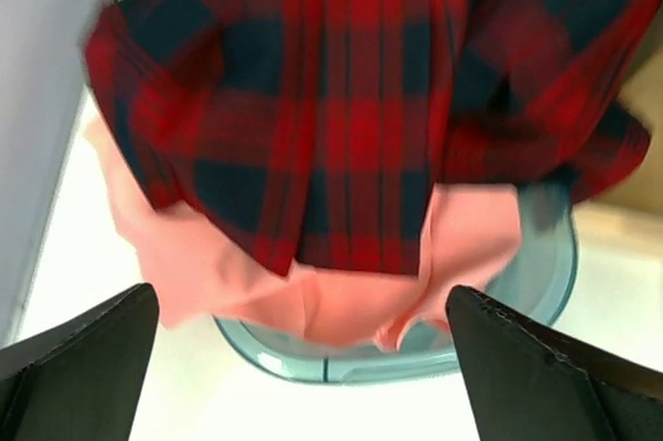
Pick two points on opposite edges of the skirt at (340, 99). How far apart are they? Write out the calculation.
Physical size ≈ 32.2 cm
Opposite edges: (96, 99), (616, 99)
Size in the image = 616 − 96 = 520 px
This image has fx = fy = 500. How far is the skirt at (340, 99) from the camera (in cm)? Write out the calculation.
Distance from the camera = focal length × physical size / size in the image = 500 × 32.2 / 520 = 31.0 cm
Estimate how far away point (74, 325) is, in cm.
10.9
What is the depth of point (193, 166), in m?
0.287
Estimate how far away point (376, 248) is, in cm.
30.6
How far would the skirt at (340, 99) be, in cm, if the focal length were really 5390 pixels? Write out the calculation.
Distance from the camera = focal length × physical size / size in the image = 5390 × 32.2 / 520 = 333.8 cm
